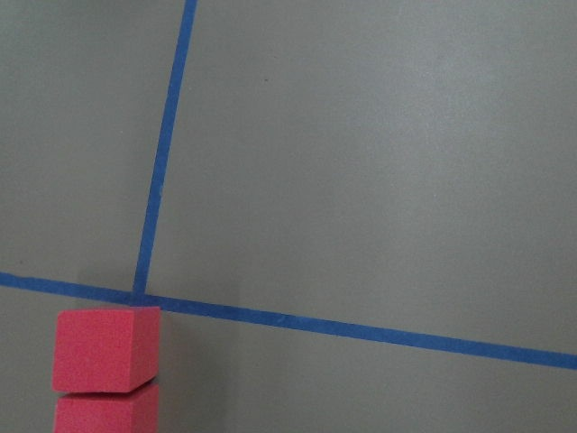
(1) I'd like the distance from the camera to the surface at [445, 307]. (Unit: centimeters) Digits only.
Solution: 30.1
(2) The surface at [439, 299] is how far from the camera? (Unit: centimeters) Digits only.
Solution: 30.2
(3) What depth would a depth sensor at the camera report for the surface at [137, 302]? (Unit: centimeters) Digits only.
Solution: 31.3
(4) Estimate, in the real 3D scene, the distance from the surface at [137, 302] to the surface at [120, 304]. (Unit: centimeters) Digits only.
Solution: 1.3
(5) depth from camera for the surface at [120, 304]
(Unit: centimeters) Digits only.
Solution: 31.4
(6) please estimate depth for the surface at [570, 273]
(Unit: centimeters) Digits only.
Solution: 30.0
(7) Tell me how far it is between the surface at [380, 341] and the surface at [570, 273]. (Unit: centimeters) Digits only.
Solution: 14.6
